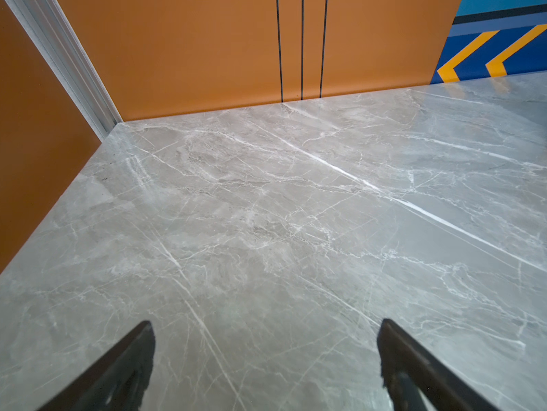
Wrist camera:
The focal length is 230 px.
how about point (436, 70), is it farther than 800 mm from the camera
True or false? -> False
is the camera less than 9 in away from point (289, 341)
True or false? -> True
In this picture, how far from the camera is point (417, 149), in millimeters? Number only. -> 286
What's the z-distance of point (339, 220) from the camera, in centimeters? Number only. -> 22.7
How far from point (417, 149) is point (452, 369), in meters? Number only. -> 0.221
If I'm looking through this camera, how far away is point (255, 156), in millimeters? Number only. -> 306
